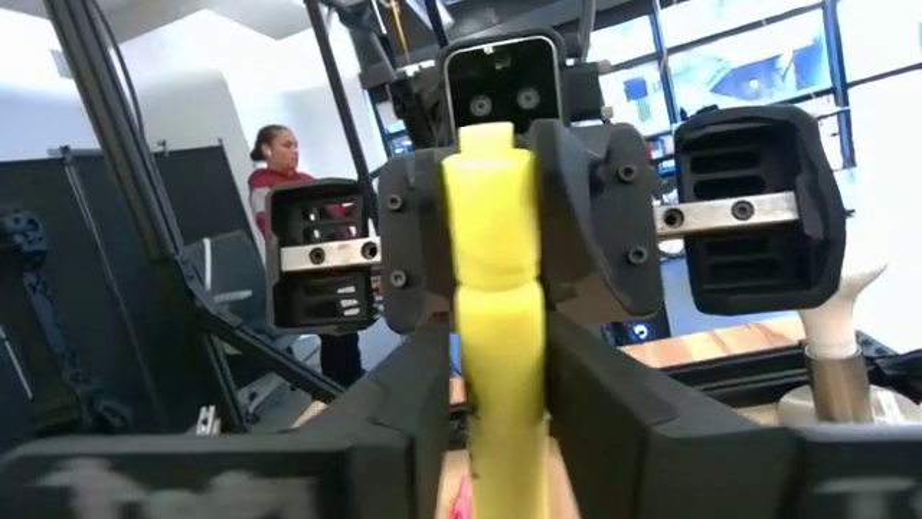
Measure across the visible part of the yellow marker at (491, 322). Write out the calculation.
Real span ≈ 1.6 cm
Endpoints: (457, 326), (543, 318)
Apparent span = √((543 − 457)² + (326 − 318)²) = 86 px
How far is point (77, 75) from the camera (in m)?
0.510
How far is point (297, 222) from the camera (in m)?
0.178
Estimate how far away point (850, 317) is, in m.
0.367
